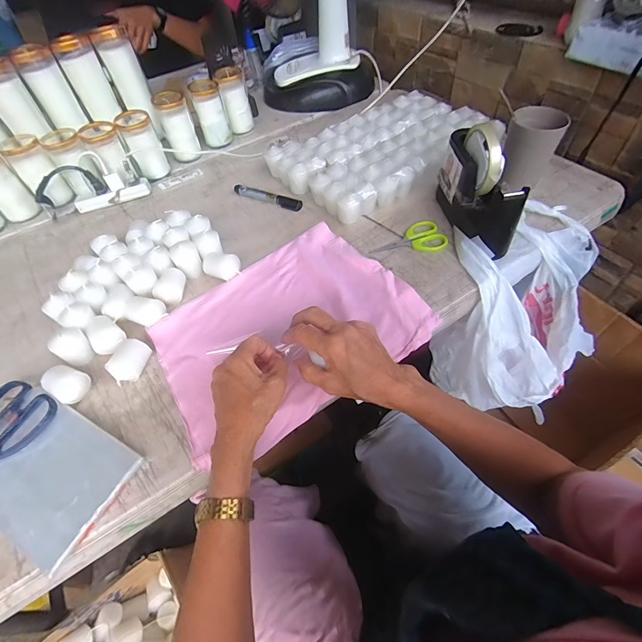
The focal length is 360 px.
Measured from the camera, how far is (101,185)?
0.671m

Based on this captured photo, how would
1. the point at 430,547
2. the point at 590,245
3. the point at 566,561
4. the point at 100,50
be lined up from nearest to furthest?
the point at 566,561 < the point at 430,547 < the point at 590,245 < the point at 100,50

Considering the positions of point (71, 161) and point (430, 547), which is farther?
point (71, 161)

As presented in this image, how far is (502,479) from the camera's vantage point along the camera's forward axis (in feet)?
1.149

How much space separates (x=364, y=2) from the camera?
1037mm

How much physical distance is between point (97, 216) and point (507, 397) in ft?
2.553

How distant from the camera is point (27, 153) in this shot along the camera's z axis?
639 millimetres

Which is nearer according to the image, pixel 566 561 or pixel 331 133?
pixel 566 561

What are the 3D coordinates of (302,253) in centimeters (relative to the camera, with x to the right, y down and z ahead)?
(-2.8, -10.1, 53.6)

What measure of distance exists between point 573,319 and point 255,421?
1.641 ft

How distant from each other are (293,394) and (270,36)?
112.2 cm

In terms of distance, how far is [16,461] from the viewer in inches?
14.98

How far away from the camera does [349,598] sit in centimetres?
42.3

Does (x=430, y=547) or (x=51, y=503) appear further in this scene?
(x=430, y=547)

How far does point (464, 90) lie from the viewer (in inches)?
34.43

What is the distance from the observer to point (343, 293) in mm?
486

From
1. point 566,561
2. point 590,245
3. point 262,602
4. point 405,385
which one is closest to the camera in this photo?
point 566,561

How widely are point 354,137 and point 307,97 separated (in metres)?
0.336

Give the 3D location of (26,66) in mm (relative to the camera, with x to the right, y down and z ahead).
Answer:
(-555, -481, 670)

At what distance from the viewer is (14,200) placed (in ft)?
2.160

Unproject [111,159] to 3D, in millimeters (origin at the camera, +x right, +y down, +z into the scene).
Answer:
(-392, -303, 666)

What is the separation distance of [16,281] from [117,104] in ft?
1.545

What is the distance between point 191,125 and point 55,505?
0.706 metres
